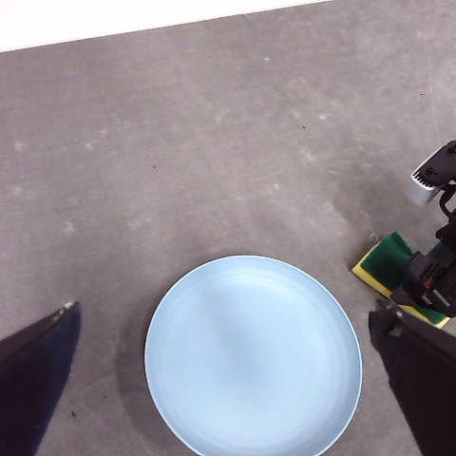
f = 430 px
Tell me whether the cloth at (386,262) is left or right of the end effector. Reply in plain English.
Right!
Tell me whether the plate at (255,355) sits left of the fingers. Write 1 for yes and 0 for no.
0
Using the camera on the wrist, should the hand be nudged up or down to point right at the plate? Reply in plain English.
Shift down.
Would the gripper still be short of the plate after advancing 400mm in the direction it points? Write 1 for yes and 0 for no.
0
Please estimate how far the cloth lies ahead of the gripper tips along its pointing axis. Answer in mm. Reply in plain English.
311mm along the approach axis.
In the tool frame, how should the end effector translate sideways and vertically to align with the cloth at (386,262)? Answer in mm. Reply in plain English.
It's 171mm right and 126mm down in the gripper's frame.
